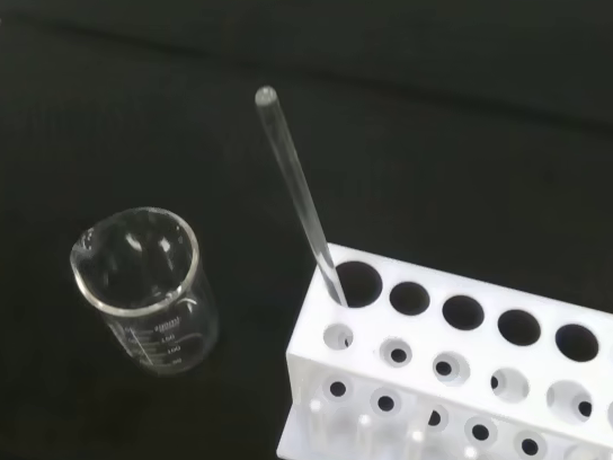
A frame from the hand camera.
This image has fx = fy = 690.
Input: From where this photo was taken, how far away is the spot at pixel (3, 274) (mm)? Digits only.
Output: 485
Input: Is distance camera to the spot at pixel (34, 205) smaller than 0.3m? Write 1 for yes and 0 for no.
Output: 0
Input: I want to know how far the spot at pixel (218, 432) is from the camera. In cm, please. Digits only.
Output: 42.3
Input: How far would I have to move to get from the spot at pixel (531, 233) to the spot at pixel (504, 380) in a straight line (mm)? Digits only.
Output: 167
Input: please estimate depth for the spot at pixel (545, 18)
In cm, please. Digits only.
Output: 60.9
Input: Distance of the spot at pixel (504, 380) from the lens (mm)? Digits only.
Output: 355
